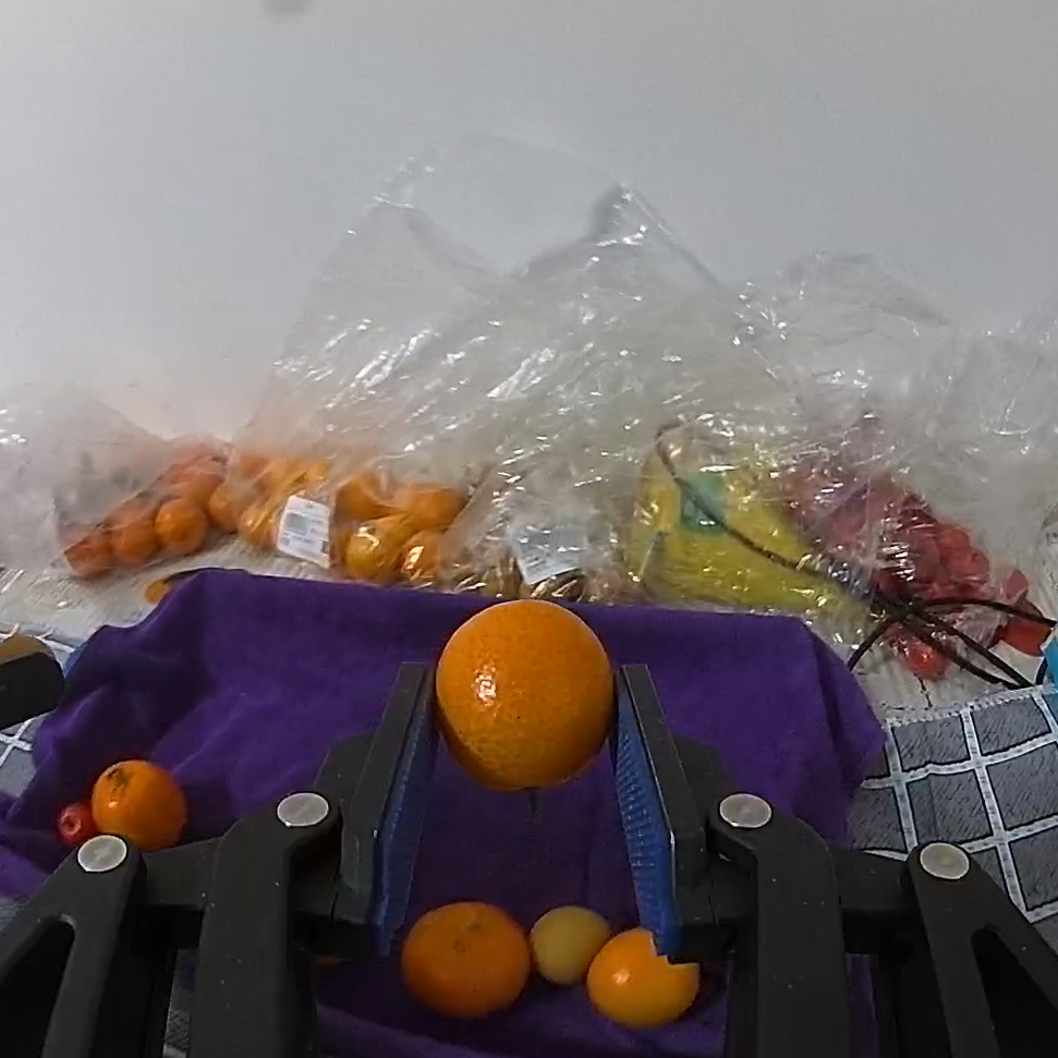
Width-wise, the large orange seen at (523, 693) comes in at 3 cm.
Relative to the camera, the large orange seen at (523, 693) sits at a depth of 10 cm.
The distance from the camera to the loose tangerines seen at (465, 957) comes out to 18 cm.
